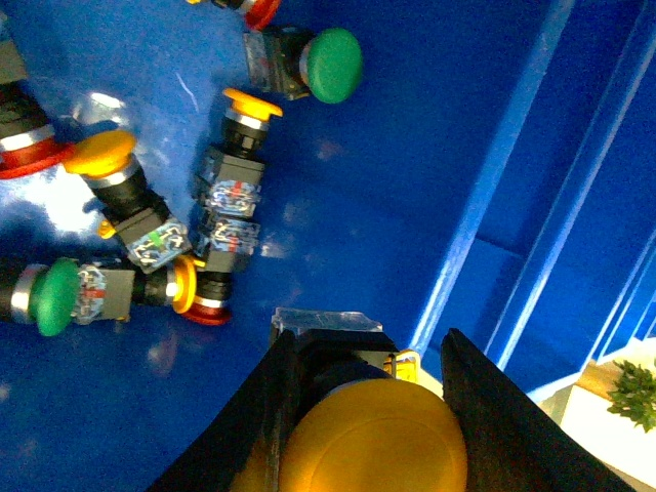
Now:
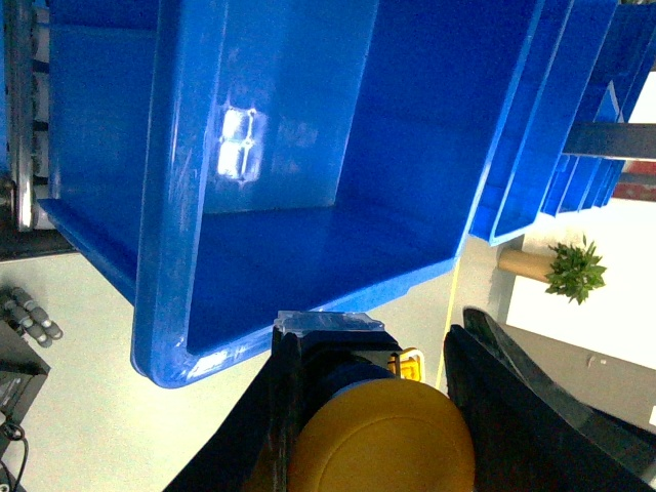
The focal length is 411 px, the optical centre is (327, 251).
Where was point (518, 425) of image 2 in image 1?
on the gripper
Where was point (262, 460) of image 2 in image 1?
on the gripper
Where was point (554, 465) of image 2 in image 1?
on the gripper
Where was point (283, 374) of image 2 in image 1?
on the gripper
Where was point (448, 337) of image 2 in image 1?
on the gripper
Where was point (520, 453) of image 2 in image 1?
on the gripper
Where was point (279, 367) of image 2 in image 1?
on the gripper
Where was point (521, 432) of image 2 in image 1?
on the gripper
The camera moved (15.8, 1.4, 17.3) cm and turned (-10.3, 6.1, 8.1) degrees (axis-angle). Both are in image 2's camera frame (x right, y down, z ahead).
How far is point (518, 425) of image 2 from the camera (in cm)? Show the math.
Match in image 1: it moves with the camera, so can't triangulate
Estimated depth ≈ 6.7 cm
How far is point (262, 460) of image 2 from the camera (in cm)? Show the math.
Match in image 1: it moves with the camera, so can't triangulate
Estimated depth ≈ 6.0 cm
